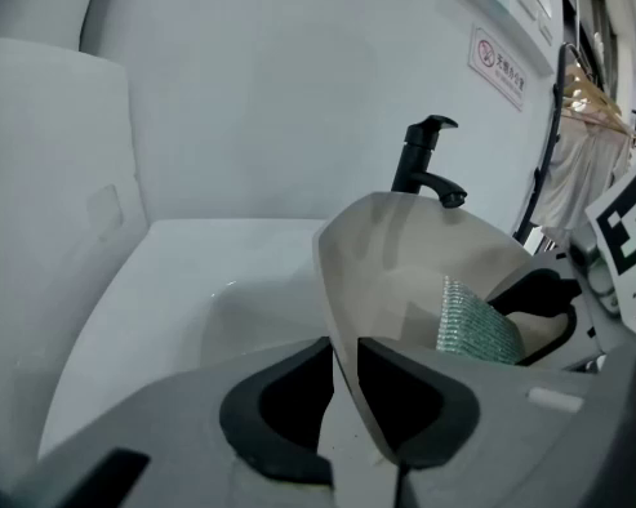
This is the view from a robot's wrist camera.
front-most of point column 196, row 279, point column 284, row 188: point column 196, row 279
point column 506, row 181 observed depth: 37.9 cm
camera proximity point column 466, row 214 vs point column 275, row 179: point column 466, row 214
